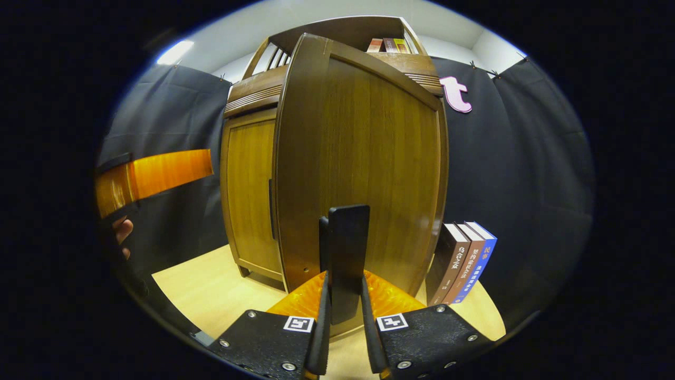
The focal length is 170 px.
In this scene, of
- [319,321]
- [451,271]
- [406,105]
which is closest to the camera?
[319,321]

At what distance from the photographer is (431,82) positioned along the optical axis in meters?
0.231

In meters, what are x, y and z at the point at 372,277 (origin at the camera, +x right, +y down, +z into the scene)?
(0.028, 0.080, 0.124)

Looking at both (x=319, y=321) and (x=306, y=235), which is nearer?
(x=319, y=321)

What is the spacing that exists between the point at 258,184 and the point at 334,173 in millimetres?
297

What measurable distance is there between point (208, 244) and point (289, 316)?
4.182 feet

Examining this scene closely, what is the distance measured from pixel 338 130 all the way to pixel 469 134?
2.856ft

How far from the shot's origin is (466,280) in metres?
0.311

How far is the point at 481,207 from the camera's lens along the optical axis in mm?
655

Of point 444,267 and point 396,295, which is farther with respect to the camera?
point 444,267

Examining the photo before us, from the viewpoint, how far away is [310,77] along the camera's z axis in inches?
4.90

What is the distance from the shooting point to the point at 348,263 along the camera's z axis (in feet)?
0.392

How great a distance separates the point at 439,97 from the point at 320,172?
30.9 cm

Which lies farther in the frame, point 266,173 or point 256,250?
point 256,250

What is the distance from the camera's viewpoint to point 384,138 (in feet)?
0.619

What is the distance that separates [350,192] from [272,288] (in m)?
0.557

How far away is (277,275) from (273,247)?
4.77 inches

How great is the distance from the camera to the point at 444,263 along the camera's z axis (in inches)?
14.47

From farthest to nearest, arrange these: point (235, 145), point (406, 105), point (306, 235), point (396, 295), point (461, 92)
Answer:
point (461, 92) → point (235, 145) → point (406, 105) → point (306, 235) → point (396, 295)

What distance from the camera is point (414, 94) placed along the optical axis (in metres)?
0.208

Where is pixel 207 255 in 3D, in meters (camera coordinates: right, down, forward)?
(-0.683, 0.361, 0.620)

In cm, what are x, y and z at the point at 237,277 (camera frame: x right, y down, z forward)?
(-40.6, 37.9, 50.6)

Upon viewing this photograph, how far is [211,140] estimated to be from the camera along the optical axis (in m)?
0.894
